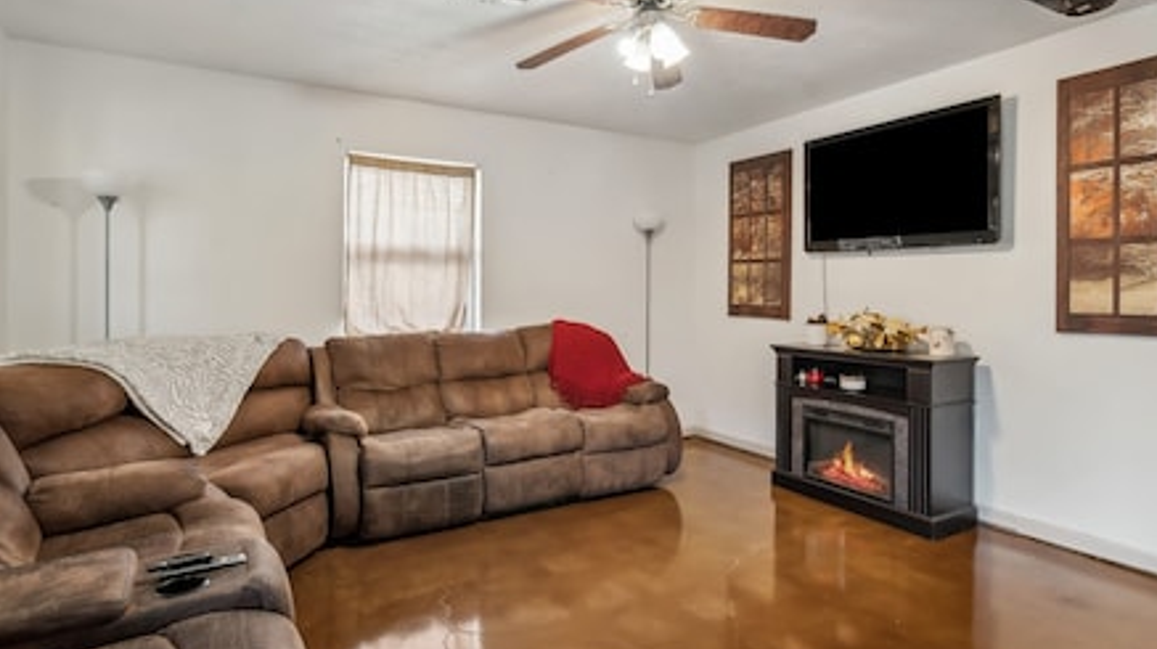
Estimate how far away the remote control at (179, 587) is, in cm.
163.3
